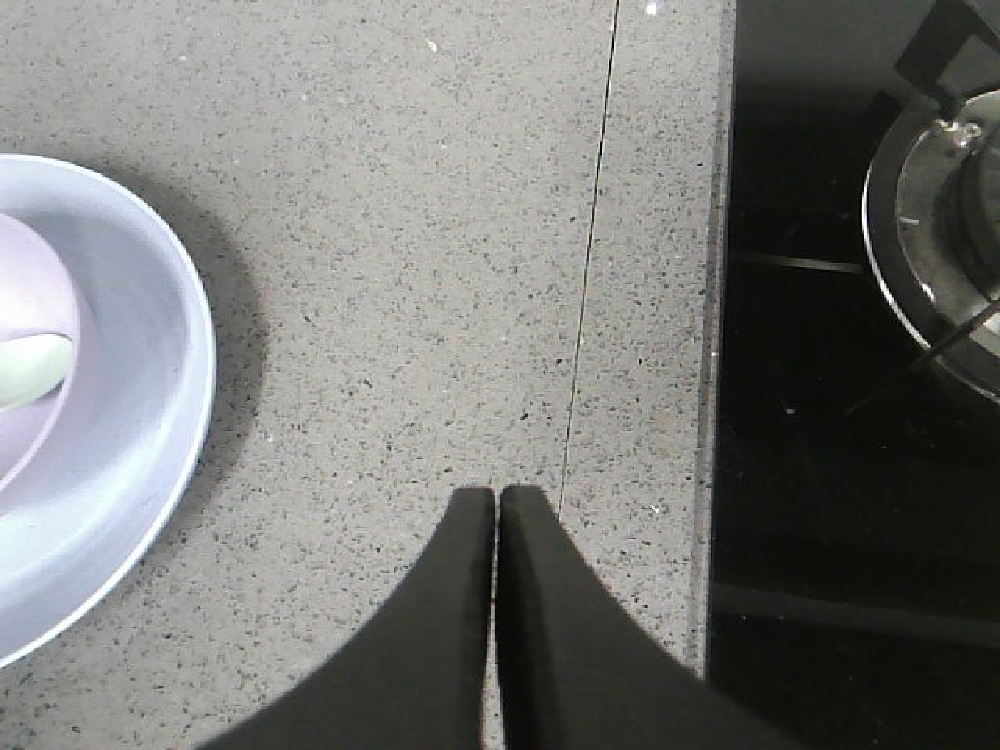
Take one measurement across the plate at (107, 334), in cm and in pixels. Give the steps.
True span ≈ 17.3 cm
Edges: (107, 180), (107, 592)
Apparent span = 592 - 180 = 412 px
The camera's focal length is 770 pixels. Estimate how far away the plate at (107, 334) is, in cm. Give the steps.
Depth = focal length · true span / apparent span = 770 · 17.3 / 412 = 32.3 cm
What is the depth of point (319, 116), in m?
0.387
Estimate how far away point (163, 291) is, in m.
0.333
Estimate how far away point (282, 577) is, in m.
0.306
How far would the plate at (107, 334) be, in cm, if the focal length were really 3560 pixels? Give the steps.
Depth = focal length · true span / apparent span = 3560 · 17.3 / 412 = 149.5 cm
